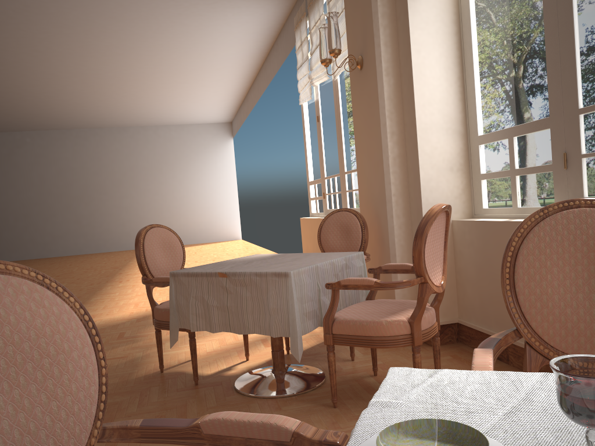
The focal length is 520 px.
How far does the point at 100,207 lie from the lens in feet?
54.5

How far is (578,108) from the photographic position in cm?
240

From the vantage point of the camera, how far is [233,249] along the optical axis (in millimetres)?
13334

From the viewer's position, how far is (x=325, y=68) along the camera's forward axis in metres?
5.95

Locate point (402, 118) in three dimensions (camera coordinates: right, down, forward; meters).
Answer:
(0.70, -0.73, 3.42)

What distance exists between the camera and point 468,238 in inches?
124

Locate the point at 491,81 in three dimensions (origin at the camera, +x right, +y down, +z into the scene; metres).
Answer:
(1.15, -0.87, 3.04)

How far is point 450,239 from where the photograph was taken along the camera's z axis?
3319mm

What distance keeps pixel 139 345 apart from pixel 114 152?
13.9 meters

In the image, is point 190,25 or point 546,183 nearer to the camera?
point 546,183

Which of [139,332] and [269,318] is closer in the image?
[269,318]

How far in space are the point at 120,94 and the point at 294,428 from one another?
1281 centimetres

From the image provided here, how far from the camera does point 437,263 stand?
2419 mm

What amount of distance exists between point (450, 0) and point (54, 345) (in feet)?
10.7

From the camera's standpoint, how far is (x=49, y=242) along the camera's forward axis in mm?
16294

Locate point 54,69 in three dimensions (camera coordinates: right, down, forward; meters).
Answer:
(-4.70, -3.10, 9.98)

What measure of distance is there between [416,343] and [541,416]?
1671 millimetres

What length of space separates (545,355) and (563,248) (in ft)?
0.87

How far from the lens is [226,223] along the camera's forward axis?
17507 mm

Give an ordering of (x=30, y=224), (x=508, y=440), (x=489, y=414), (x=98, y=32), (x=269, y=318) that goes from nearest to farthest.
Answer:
(x=508, y=440)
(x=489, y=414)
(x=269, y=318)
(x=98, y=32)
(x=30, y=224)

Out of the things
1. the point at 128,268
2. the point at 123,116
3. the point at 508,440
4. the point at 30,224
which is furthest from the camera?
the point at 30,224

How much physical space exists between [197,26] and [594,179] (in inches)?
289
